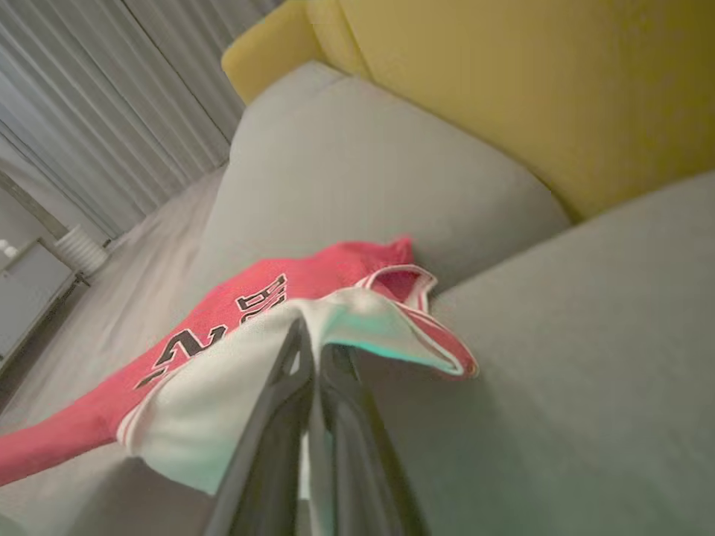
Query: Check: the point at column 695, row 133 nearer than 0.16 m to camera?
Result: nope
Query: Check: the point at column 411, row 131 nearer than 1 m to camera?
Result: yep
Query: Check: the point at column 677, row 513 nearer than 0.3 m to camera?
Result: yep
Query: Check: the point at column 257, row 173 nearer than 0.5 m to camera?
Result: nope
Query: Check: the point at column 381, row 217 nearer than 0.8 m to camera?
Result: yep
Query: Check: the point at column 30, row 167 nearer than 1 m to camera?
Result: nope
